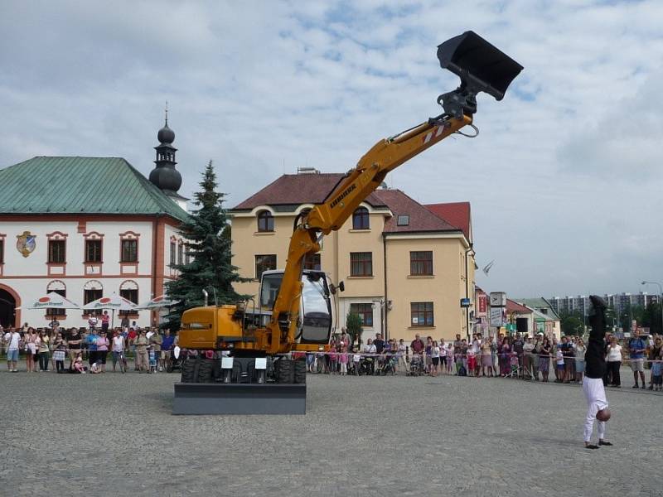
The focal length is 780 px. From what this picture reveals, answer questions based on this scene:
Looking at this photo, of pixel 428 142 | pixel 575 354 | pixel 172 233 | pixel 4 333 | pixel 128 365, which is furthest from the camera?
pixel 172 233

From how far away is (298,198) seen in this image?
48188 mm

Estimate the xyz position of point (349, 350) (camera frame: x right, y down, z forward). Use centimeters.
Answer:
(75, 431, 3297)

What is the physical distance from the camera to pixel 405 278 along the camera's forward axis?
4650 centimetres

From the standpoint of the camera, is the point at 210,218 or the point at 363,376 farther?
the point at 210,218

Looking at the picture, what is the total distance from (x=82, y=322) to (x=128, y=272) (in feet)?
14.1

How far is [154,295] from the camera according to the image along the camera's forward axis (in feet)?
167

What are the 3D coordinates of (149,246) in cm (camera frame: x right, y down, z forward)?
(-1196, -14, 5144)

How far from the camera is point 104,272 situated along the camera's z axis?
50.9 m

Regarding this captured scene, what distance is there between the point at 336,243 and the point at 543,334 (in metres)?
20.3

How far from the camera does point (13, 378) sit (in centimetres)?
2570

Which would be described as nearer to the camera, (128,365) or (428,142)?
(428,142)

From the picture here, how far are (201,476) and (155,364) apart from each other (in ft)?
74.6

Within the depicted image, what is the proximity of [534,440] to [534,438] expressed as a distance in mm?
192

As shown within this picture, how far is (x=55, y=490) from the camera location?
26.8ft

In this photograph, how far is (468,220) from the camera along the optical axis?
59219mm

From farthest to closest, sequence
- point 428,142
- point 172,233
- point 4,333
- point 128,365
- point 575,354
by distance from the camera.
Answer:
1. point 172,233
2. point 4,333
3. point 128,365
4. point 575,354
5. point 428,142

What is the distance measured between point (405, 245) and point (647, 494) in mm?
38776

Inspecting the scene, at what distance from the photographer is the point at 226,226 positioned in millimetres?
39344

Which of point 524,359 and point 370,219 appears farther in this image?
point 370,219

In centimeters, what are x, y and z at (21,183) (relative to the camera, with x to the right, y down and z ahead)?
(-2134, -449, 5397)

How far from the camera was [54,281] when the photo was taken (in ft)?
166

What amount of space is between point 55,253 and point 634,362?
38.8m
